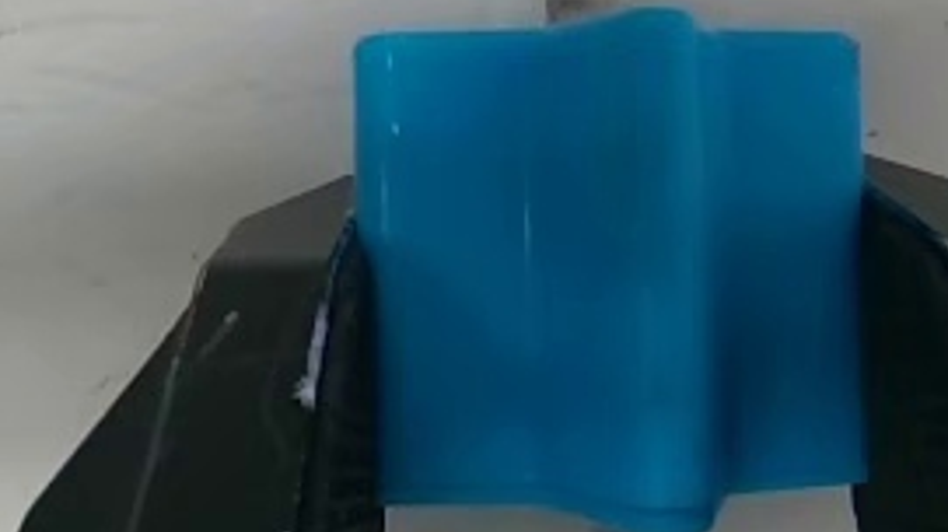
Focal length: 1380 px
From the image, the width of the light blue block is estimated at 29 mm.
